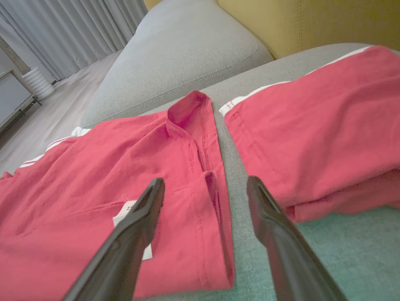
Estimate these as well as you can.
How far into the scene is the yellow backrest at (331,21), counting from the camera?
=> 390 millimetres
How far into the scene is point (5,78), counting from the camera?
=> 2283 millimetres
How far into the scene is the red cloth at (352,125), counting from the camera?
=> 124 millimetres
